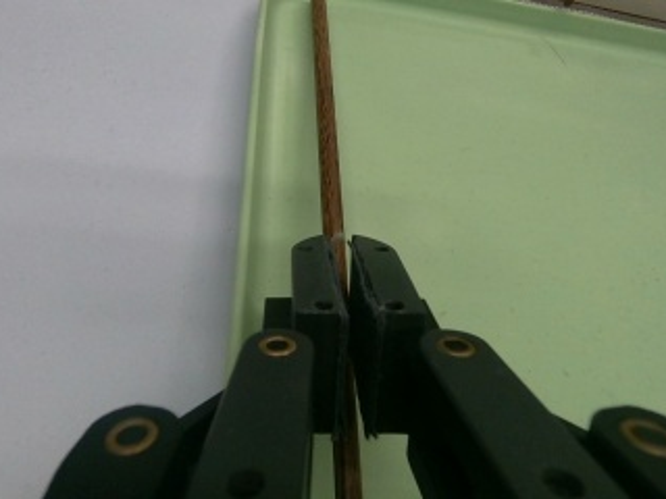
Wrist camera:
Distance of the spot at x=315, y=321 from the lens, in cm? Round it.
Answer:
It's roughly 8cm from the lens.
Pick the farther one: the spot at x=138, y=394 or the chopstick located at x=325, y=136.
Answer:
The chopstick located at x=325, y=136 is the farther one.
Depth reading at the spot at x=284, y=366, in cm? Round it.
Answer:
Close to 7cm.
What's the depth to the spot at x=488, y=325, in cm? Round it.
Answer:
14cm from the camera.
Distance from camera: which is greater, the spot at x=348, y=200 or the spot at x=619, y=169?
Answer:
the spot at x=619, y=169
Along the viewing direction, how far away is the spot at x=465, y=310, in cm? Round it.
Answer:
That's 14cm.
